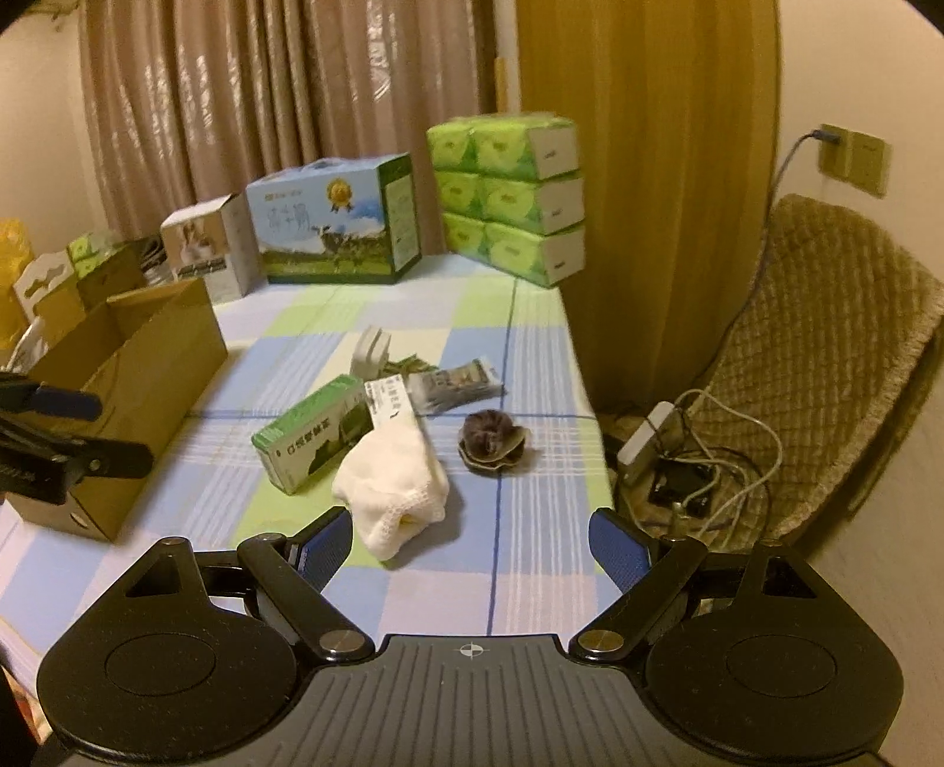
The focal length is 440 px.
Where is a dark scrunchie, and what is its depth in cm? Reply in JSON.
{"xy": [491, 440], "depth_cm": 36.2}
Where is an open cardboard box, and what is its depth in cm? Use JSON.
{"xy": [133, 377], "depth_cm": 36.6}
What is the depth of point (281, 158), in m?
1.330
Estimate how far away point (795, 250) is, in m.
0.546
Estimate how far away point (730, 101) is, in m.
0.552
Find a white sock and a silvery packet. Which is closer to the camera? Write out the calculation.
White sock: at (392, 479), depth ≈ 31.1 cm
Silvery packet: at (457, 384), depth ≈ 44.0 cm
Depths: 31.1 < 44.0
Closer: white sock
